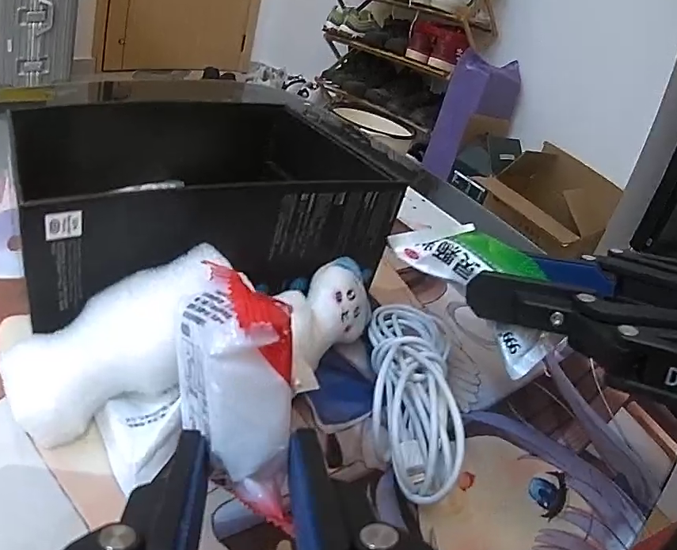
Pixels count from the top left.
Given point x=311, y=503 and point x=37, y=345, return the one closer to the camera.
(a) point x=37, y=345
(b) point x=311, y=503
(b)

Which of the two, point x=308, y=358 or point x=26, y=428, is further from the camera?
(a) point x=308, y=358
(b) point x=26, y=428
(a)

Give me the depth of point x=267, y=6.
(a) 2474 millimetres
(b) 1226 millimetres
(a)

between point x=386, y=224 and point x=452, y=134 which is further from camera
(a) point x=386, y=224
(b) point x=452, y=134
(b)

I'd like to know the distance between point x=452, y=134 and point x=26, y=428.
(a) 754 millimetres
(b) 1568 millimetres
(b)

